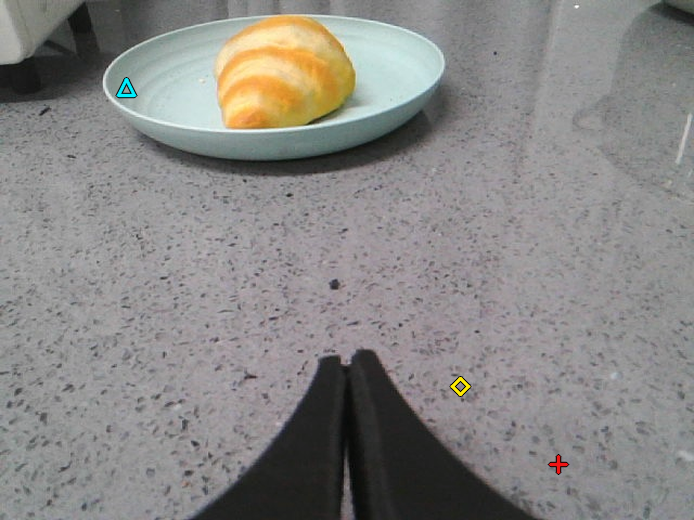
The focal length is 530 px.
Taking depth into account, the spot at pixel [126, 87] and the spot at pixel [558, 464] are 31 cm apart.
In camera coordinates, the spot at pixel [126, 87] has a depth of 32 cm.
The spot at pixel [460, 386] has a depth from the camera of 16 cm.
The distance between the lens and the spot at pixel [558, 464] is 14 cm.
